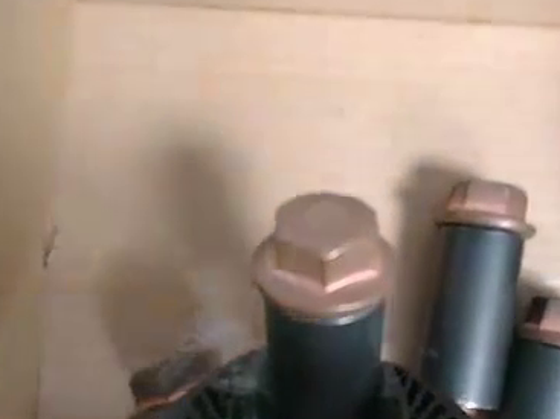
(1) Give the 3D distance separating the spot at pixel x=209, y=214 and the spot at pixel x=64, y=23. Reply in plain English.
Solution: Between the spot at pixel x=209, y=214 and the spot at pixel x=64, y=23, the distance is 51 mm.
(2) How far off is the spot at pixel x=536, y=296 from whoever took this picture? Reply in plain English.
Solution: Relative to the camera, the spot at pixel x=536, y=296 sits at a depth of 148 mm.
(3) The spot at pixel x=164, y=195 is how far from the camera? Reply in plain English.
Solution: Looking through the camera, the spot at pixel x=164, y=195 is about 156 mm away.
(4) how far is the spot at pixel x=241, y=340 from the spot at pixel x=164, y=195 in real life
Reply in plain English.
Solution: A straight line from the spot at pixel x=164, y=195 to the spot at pixel x=241, y=340 would be 36 mm long.
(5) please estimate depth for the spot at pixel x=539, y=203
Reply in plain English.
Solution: The z-distance from the camera to the spot at pixel x=539, y=203 is 152 mm.
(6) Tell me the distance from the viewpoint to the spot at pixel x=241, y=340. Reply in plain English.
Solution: The camera sees the spot at pixel x=241, y=340 at a depth of 149 mm.
